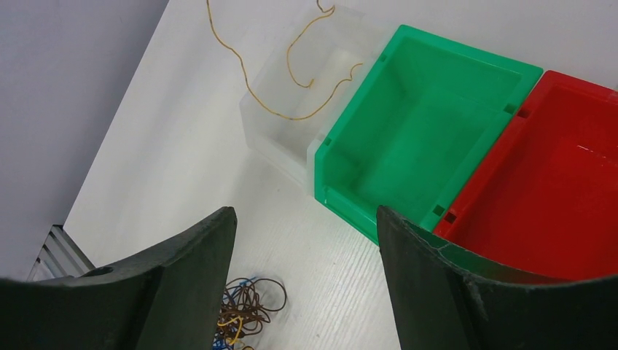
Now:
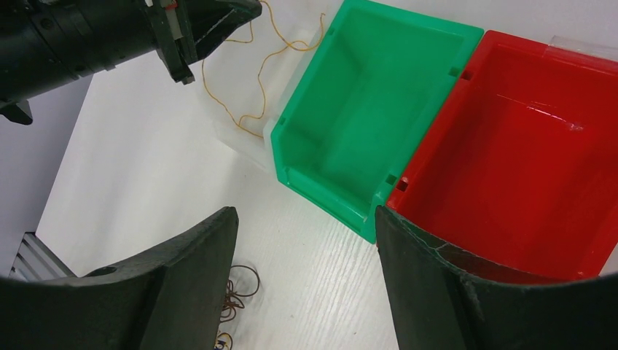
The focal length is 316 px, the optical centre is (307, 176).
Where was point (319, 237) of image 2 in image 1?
[351, 258]
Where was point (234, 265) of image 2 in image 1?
[261, 277]
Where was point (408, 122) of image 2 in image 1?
[450, 151]
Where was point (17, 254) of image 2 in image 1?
[44, 246]
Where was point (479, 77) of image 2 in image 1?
[535, 116]
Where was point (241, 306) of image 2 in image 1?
[267, 320]
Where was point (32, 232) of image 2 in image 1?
[59, 226]
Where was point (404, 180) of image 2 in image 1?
[453, 212]
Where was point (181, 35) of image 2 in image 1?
moved
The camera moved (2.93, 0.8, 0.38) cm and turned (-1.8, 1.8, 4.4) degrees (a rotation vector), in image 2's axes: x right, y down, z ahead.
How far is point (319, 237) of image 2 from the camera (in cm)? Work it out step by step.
Match in image 1: (351, 258)
Lens distortion: small
With the camera's turn undone = (351, 258) rotated by (1.8, -1.8, -4.4) degrees = (346, 244)
Parallax in x = 346 − 319 = 27 px
Pixels from centre = 346 − 307 = 39 px
Depth = (focal length × move right − pixels from centre × move ahead) / parallax = (316 × 2.93 − 39 × 0.38) / 27 = (925.88 − 14.82) / 27 = 911.06 / 27 = 33.7 cm
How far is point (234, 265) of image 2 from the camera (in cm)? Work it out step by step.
Match in image 1: (261, 277)
Lens distortion: small
With the camera's turn undone = (261, 277) rotated by (1.8, -1.8, -4.4) degrees = (259, 270)
Parallax in x = 259 − 234 = 25 px
Pixels from centre = 259 − 307 = -48 px
Depth = (focal length × move right − pixels from centre × move ahead) / parallax = (316 × 2.93 − (-48) × 0.38) / 25 = (925.88 − (-18.24)) / 25 = 944.12 / 25 = 37.8 cm
